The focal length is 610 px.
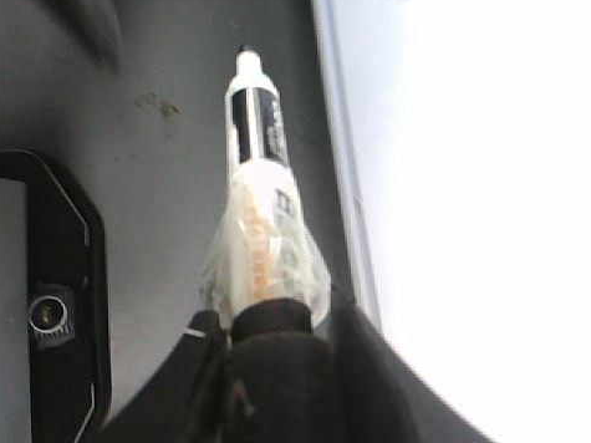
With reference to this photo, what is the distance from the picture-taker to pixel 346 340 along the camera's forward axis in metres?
0.101

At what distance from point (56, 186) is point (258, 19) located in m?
0.514

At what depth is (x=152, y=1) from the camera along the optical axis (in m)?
1.139

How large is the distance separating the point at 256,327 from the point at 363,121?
0.331m

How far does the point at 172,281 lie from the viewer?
3.481ft

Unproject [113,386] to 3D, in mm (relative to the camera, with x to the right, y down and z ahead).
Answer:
(-298, 270, 1013)

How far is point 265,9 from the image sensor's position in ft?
3.879

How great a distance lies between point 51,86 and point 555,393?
0.989 m

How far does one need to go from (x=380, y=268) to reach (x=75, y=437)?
2.108ft

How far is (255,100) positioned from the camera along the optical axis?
162mm

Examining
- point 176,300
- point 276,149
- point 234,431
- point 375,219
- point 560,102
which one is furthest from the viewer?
point 176,300

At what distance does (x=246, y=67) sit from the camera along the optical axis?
0.562 ft

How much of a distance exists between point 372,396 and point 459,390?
31.3 cm

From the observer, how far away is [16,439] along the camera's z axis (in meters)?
0.758

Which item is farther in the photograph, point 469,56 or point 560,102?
point 469,56

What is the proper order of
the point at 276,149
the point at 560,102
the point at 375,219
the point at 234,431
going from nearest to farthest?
the point at 234,431 → the point at 276,149 → the point at 560,102 → the point at 375,219

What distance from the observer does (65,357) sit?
0.870 metres

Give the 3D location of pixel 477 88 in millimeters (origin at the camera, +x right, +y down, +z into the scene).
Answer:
(107, -78, 363)

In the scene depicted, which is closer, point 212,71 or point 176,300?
point 176,300

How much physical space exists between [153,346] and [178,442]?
1.007m

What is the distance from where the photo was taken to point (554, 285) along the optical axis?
0.333 m

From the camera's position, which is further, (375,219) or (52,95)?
(52,95)

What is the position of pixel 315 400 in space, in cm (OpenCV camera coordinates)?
(0.3, 2.7, 9.6)
